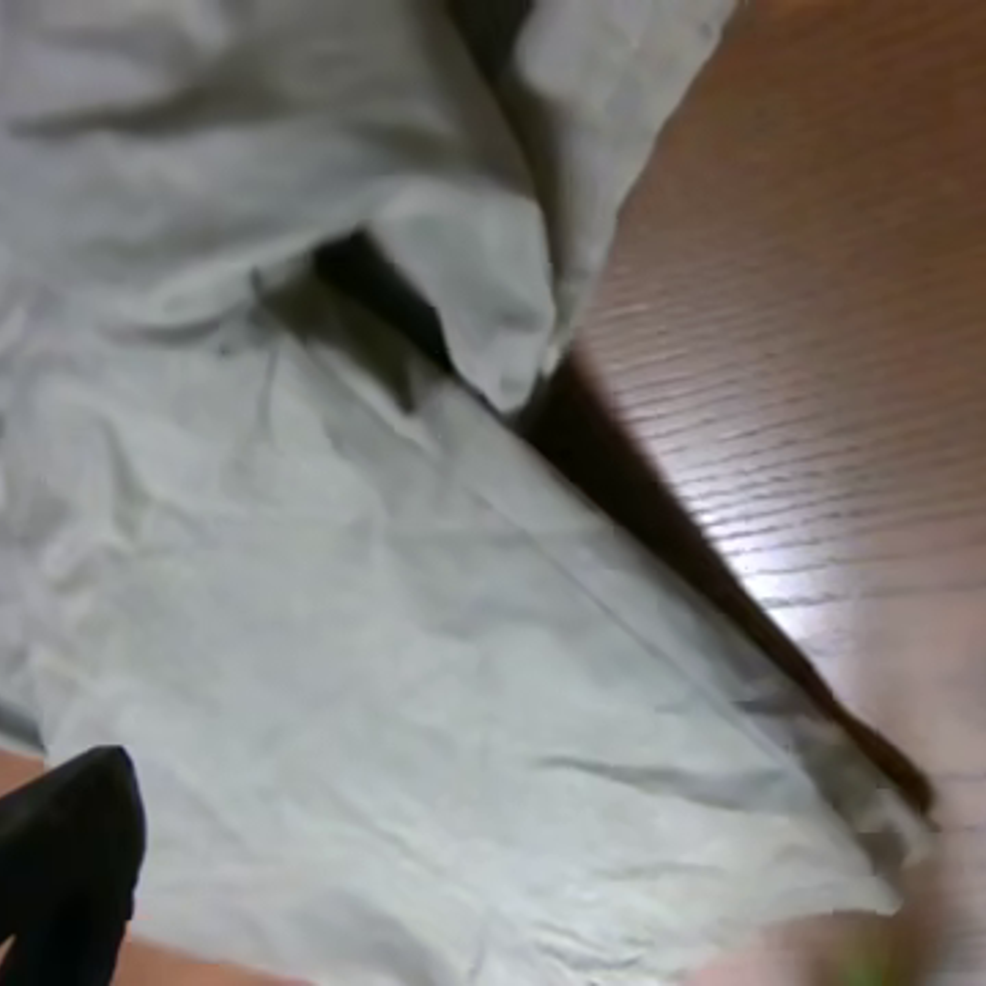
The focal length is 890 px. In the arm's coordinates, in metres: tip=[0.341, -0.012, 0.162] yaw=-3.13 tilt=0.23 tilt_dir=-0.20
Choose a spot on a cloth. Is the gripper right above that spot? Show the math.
Cloth: at (190, 535)
Where the gripper would land: (700, 389)
Offset right in the image ≈ -0.165 m
Offset up in the image ≈ -0.057 m
Image right, in the arm's axes = (cos(yaw), sin(yaw)) = (cos(-3.13), sin(-3.13)) = (-1.000, -0.012)
Image up, in the arm's axes = (-sin(yaw), cos(yaw)) = (0.012, -1.000)
Move = offset right × image right + offset up × image up = -0.165 × (-1.000, -0.012) + (-0.057) × (0.012, -1.000) = (0.164, 0.059) m
New position = tip + move = (0.341, -0.012) + (0.164, 0.059) = (0.505, 0.047) m
Distance to move = √(0.164² + 0.059²) = 0.174 m
Lined up (within 0.02 m)? 0.174 ≥ 0.02, so no
